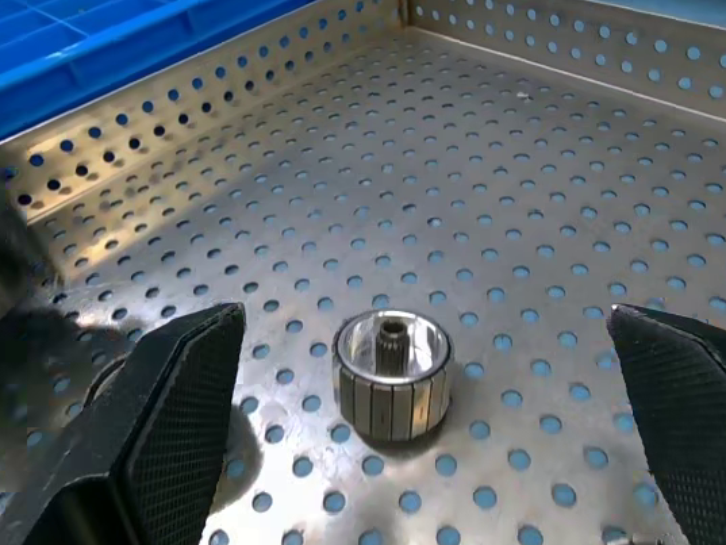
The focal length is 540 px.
What distance separates the spot at pixel (287, 341) from the camera? In cm, please.
Answer: 21.0 centimetres
Say how far the spot at pixel (265, 202) is from the spot at pixel (115, 429). In cm, please.
Answer: 22.4 centimetres
Does the spot at pixel (272, 341) sit beyond the 9 centimetres mark from the camera? Yes or no?
Answer: yes
Where along the depth axis is the spot at pixel (292, 417), counting from the camera? In cm, please.
Answer: 18.3 centimetres
By how much does the camera's distance to the spot at pixel (634, 107) exceed its distance to the spot at pixel (349, 506)? In cm, please.
Answer: 12.4 centimetres
